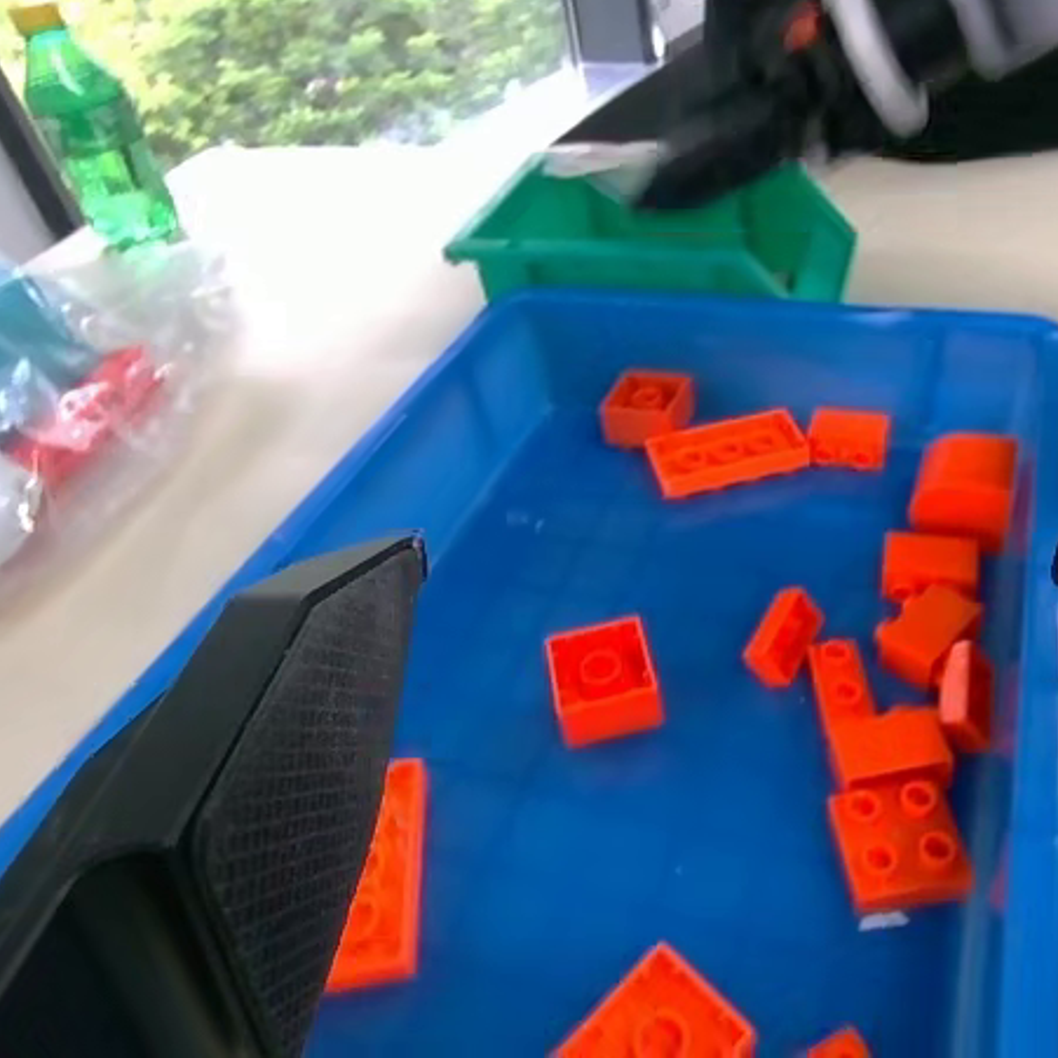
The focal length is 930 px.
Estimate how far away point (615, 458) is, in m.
0.390
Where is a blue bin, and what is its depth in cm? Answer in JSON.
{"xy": [681, 833], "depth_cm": 25.6}
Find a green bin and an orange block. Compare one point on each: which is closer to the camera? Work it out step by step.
Green bin: pixel (775, 238), depth: about 48.0 cm
Orange block: pixel (378, 946), depth: about 22.8 cm
Depths: 22.8 < 48.0
Closer: orange block
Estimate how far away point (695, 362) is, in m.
0.386
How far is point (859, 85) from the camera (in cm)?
31.7
